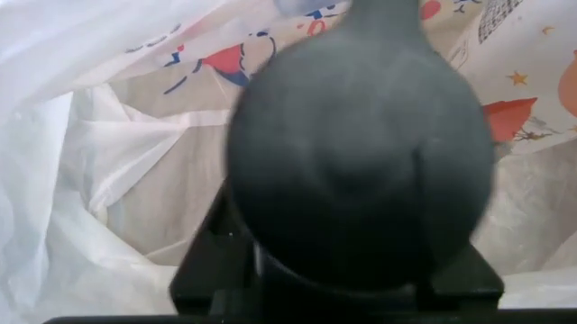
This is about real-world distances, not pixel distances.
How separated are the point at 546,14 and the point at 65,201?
0.22 metres

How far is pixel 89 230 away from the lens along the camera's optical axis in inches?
6.16

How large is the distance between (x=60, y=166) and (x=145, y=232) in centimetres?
6.2

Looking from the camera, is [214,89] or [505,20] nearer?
[505,20]

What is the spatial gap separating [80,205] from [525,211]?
244mm

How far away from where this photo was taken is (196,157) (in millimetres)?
171

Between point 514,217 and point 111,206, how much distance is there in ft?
0.73

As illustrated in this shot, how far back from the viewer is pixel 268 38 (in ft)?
0.58

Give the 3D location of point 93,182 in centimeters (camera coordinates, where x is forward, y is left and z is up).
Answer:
(16.7, 11.2, -1.3)

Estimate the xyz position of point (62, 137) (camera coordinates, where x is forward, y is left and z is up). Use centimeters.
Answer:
(15.7, 12.2, 1.2)

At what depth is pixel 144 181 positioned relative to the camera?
0.17m

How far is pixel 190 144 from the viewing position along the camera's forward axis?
173mm

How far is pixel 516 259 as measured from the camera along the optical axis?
156 millimetres

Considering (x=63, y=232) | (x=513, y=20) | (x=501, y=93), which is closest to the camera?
(x=513, y=20)

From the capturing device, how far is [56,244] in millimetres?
154

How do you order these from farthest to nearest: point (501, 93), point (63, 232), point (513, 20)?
point (63, 232)
point (501, 93)
point (513, 20)

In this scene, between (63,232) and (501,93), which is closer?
(501,93)

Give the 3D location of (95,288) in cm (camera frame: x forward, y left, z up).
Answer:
(14.8, 9.8, -6.6)

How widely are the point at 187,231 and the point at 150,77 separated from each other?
0.10 metres

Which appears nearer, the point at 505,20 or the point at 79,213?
the point at 505,20

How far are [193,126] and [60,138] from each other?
0.226ft

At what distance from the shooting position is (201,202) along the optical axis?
166 mm

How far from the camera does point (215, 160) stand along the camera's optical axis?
0.17 m
